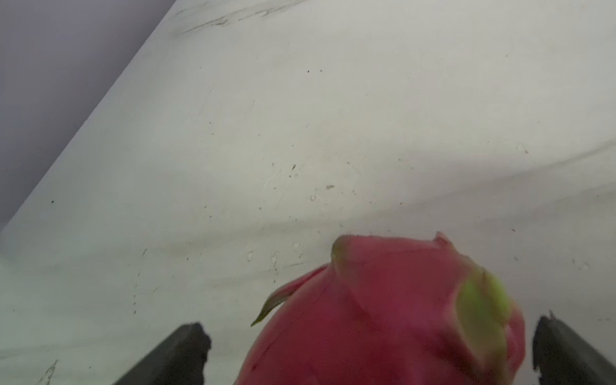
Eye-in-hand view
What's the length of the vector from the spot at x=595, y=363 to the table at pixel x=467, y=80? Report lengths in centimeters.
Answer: ~18.4cm
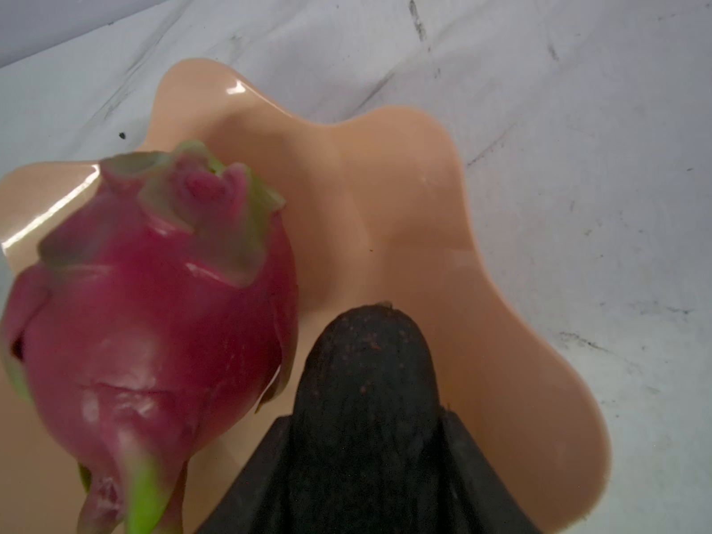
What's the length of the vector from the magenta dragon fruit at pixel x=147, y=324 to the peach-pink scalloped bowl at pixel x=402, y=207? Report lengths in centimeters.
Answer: ~9.0cm
